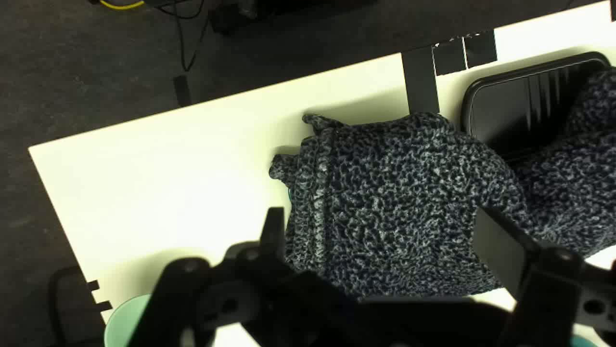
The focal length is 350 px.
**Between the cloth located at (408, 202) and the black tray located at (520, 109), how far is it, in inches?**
10.8 inches

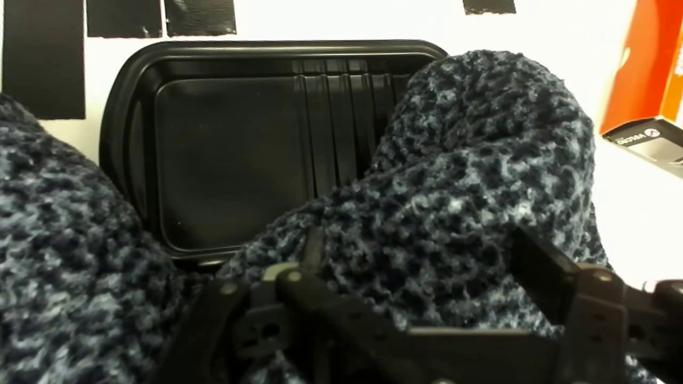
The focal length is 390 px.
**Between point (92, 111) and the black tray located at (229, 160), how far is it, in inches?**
3.8 inches

